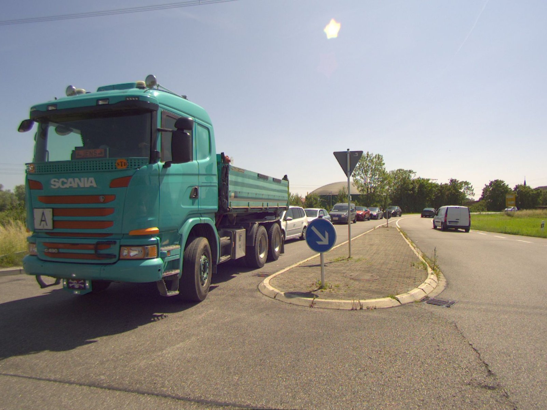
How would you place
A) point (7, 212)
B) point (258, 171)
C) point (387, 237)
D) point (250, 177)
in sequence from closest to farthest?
point (250, 177)
point (258, 171)
point (387, 237)
point (7, 212)

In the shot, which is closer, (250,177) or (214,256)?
(214,256)

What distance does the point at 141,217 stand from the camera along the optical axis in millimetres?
4522

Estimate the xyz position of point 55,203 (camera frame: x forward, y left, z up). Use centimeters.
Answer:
(479, 312, 3)

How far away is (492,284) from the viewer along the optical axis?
6.77 m

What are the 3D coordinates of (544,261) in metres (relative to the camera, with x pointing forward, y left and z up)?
(9.64, -7.69, -1.55)

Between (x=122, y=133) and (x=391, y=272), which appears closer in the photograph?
(x=122, y=133)

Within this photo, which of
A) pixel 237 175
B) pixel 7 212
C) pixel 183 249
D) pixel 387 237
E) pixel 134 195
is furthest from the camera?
pixel 7 212

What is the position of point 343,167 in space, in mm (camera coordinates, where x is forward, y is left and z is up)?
(9640, -2002, 1032)

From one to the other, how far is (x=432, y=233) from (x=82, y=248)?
18.8 m

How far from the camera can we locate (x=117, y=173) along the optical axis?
14.7ft

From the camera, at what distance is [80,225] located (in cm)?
467

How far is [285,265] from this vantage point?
831cm

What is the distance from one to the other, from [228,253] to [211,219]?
3.55 feet

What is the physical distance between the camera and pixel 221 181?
6696 millimetres

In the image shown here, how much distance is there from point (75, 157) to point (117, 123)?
1.65 meters

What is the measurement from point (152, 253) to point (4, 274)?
5550mm

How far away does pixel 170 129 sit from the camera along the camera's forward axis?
4778mm

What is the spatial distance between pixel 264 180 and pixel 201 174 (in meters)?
3.37

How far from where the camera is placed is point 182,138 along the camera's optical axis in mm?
4782

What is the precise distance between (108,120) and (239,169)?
2.72m

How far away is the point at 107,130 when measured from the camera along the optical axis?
648cm

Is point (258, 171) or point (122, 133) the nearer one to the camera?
point (122, 133)
